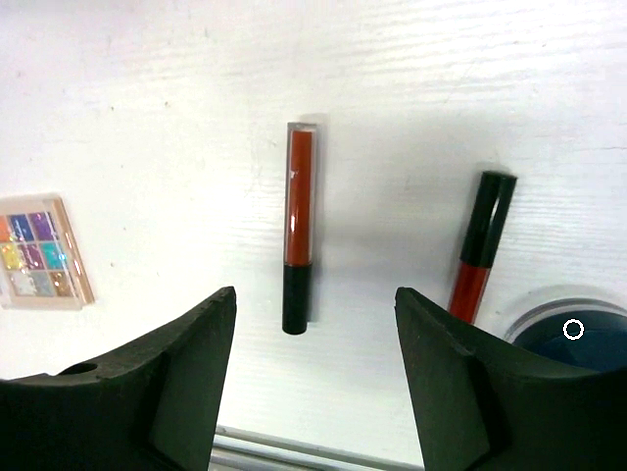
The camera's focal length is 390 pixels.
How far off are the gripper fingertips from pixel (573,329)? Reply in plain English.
About 9.9 centimetres from pixel (573,329).
